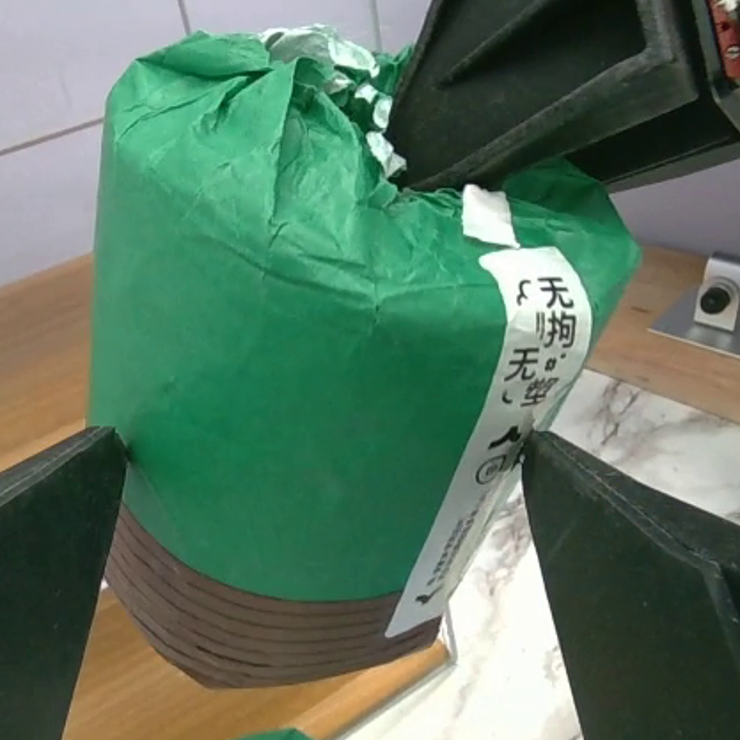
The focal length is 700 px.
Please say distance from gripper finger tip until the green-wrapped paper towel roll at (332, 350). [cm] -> 4.4
